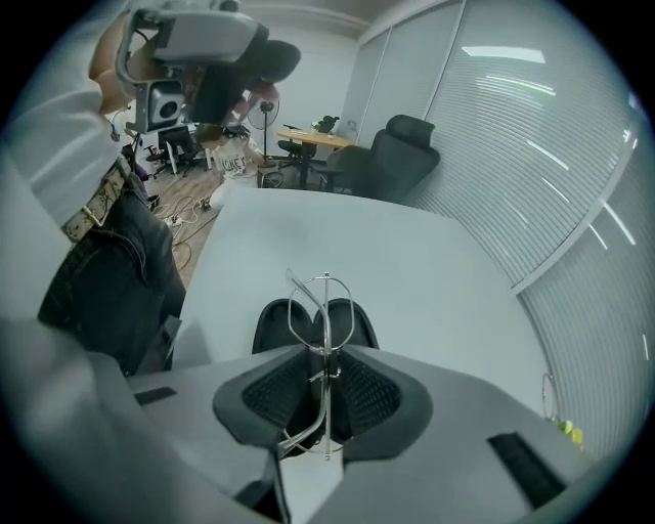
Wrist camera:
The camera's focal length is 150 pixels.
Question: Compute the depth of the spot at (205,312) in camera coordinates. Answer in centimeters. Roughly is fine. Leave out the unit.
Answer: 17

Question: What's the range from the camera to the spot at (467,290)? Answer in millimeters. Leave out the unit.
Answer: 308

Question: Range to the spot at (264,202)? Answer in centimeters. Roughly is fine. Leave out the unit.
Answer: 35

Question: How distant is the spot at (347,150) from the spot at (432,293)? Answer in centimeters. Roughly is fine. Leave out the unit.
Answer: 117

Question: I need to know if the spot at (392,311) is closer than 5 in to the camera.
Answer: No.

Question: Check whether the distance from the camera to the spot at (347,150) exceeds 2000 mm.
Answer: No.

